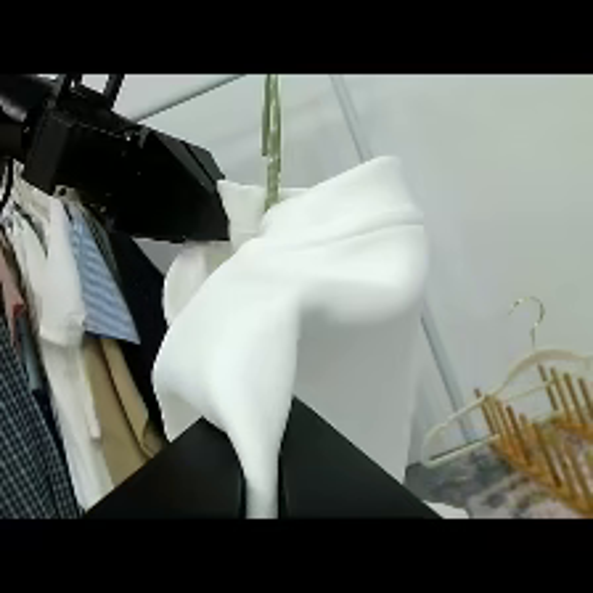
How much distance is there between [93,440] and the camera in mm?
1346

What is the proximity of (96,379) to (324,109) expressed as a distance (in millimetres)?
748

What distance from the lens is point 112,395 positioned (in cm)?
133.4

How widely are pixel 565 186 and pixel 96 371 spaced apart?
1.028m

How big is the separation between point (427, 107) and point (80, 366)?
35.47 inches

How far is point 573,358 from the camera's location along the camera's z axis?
1182 millimetres

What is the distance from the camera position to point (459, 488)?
1031 mm

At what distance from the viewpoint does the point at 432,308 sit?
49.53 inches

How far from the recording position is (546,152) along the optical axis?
3.884 feet

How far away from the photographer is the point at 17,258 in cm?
138.0

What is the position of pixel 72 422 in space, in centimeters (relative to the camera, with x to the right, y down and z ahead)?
(-41.1, 21.5, 134.6)

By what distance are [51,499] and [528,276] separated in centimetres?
111.3

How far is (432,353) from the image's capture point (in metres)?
1.273

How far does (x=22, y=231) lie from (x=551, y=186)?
1113 millimetres

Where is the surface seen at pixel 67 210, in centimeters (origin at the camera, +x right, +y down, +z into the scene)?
(-39.9, -24.0, 127.0)

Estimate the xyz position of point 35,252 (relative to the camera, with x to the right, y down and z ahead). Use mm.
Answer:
(-491, -160, 1341)

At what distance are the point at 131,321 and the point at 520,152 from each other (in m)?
0.855

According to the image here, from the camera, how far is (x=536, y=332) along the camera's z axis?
1.225 meters
